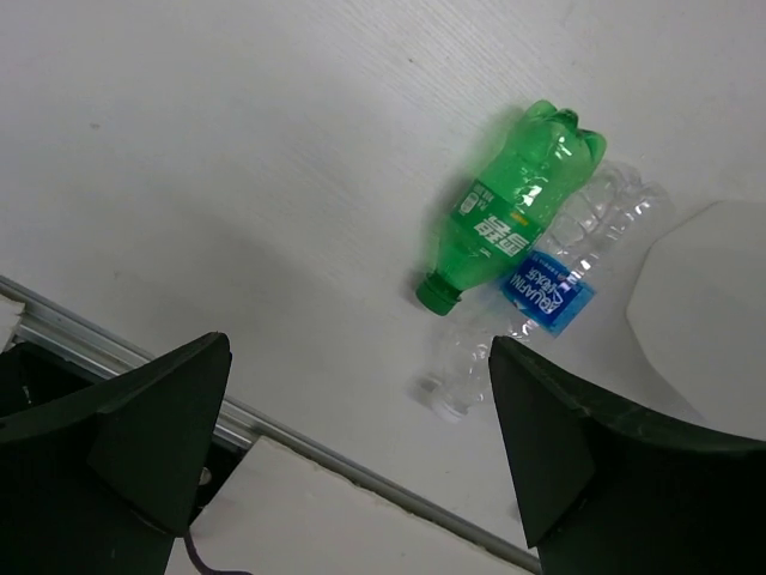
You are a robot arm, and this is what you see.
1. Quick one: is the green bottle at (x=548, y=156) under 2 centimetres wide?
No
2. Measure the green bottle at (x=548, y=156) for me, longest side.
Approx. 15.7 centimetres
